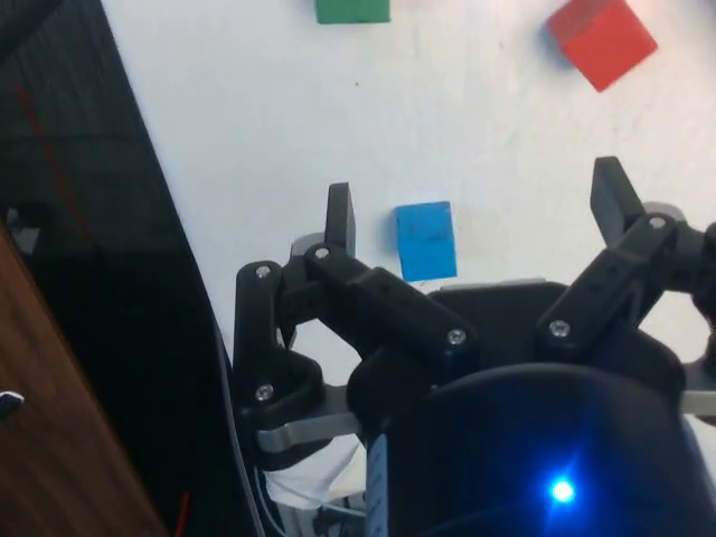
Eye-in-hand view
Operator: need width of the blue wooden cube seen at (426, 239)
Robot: roughly 4.8 cm
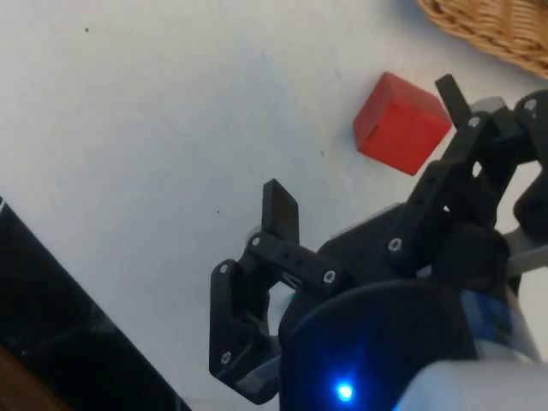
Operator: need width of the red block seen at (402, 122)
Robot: roughly 6.5 cm
